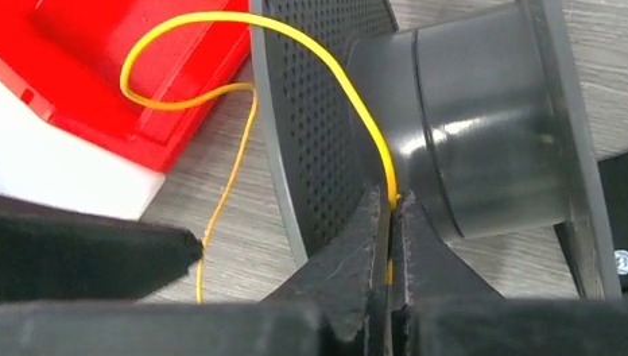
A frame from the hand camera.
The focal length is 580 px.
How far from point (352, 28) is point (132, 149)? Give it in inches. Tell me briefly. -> The distance of point (132, 149) from point (352, 28) is about 6.9 in.
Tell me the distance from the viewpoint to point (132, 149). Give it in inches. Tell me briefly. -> In camera coordinates, point (132, 149) has a depth of 12.9 in.
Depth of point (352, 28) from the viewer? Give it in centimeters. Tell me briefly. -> Along the camera's viewing axis, point (352, 28) is 19.3 cm out.
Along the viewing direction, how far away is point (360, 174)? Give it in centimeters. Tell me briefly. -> The distance between the lens and point (360, 174) is 16.3 cm.
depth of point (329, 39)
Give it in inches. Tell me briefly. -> In camera coordinates, point (329, 39) has a depth of 6.8 in.
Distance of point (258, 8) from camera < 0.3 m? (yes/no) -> yes
